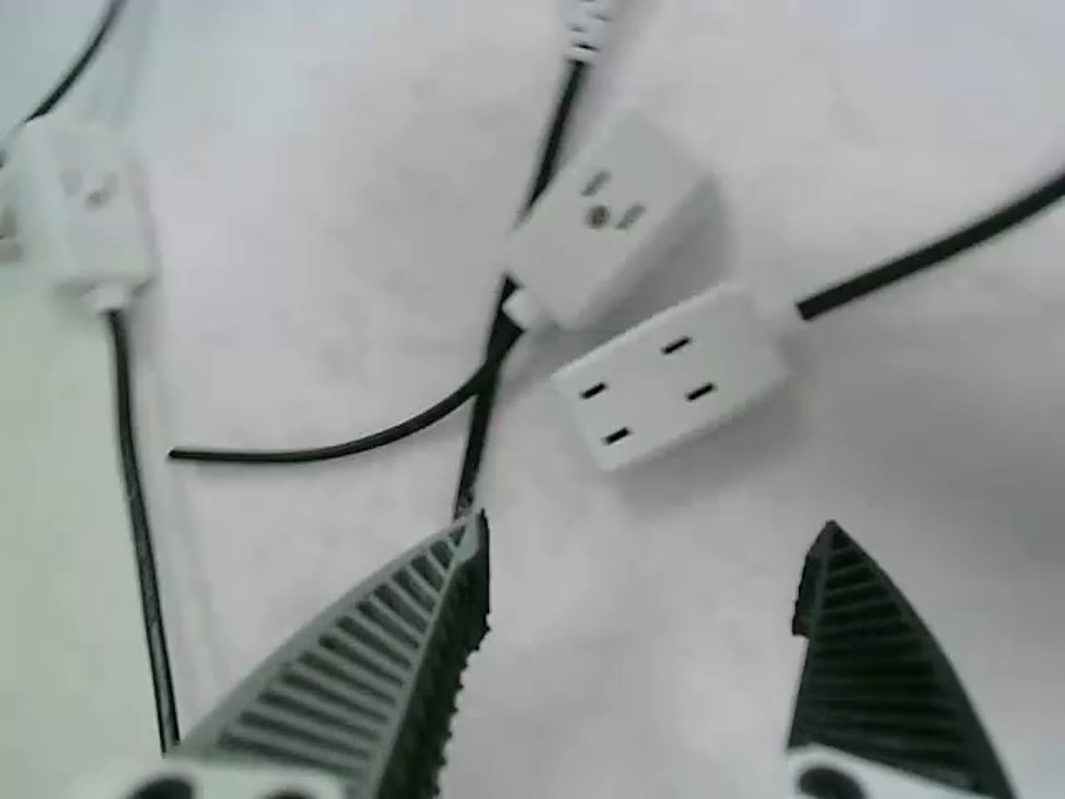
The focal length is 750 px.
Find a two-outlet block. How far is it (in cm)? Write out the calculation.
Pixel: (666, 378)
Opposite edges: (579, 430), (765, 326)
Size in pixels = sqrt((765 - 579)**2 + (430 - 326)**2) = 213 px
True size ~ 4.7 cm
Distance from the camera = focal length * true size / size in pixels = 750 * 4.7 / 213 = 16.5 cm
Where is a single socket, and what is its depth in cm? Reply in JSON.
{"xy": [608, 217], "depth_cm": 17.0}
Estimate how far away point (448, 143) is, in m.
0.194
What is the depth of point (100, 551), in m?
0.240
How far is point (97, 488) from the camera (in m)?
0.238
